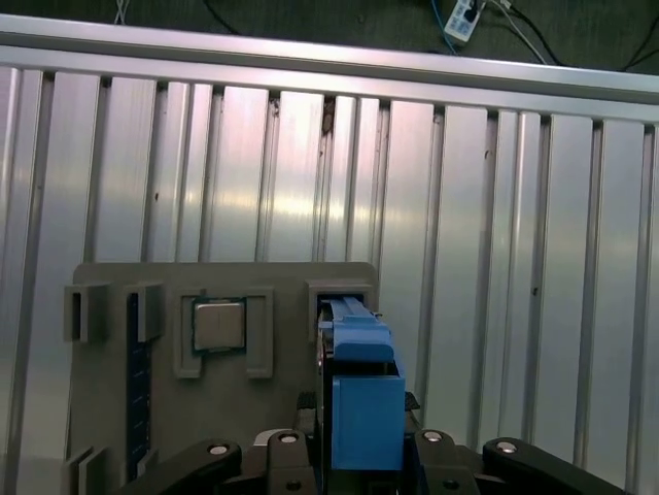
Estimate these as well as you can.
Q: Find the real distance, not the image one, between the point at [411, 388] and the processor chip @ [218, 323].
Options: 14.1 cm | 50.6 cm | 21.6 cm | 33.1 cm
A: 14.1 cm
Q: What's the range from the camera to the processor chip @ [218, 323]?
Options: 26.8 cm | 11.2 cm | 17.3 cm
A: 26.8 cm
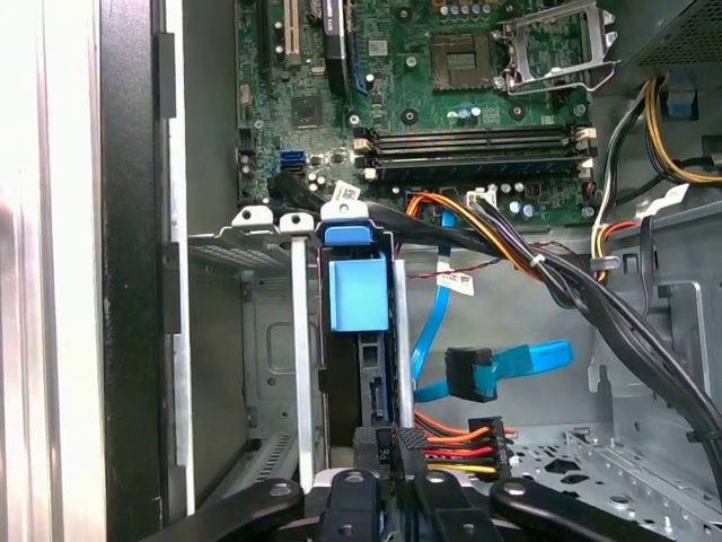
Q: Find the real distance, not the image one, between the disk @ [364, 374] and the point at [124, 212].
Options: 14.6 cm | 10.1 cm
A: 10.1 cm
Q: What's the range from the camera to the disk @ [364, 374]?
Options: 16.5 cm | 54.3 cm | 98.2 cm | 30.0 cm
A: 16.5 cm
